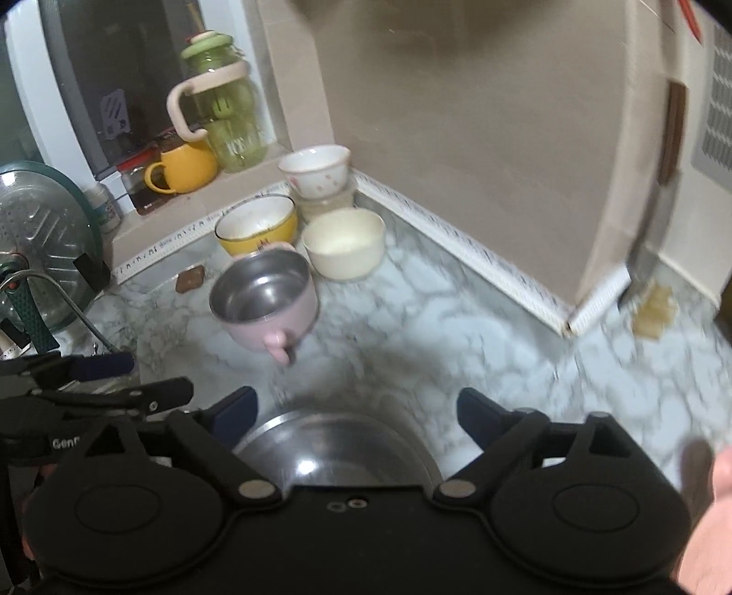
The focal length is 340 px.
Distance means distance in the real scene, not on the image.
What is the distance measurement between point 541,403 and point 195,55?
64.3 cm

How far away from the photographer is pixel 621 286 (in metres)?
0.313

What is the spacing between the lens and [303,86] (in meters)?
0.467

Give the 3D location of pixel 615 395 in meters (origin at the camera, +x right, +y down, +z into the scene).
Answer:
(0.277, 0.091, 0.282)

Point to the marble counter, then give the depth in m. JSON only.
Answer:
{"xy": [458, 330], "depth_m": 0.380}

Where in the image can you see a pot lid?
(46, 247)

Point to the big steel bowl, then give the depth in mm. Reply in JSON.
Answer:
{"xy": [334, 451], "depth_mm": 286}

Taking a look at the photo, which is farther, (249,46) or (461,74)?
(249,46)

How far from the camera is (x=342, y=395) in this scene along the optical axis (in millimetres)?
344

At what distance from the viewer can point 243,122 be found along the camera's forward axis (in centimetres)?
47.5

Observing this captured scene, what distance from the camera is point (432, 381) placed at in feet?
1.113

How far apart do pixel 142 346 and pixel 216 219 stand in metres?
0.244

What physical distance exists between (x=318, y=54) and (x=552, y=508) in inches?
23.74

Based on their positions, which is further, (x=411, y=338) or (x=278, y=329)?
(x=411, y=338)

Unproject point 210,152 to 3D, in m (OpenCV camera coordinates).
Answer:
(-0.245, -0.263, 0.484)

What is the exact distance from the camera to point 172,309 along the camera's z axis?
19.07 inches

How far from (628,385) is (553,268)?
0.555 ft

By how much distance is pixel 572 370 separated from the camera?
315mm

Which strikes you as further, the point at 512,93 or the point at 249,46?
the point at 249,46

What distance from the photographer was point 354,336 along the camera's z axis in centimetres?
39.6
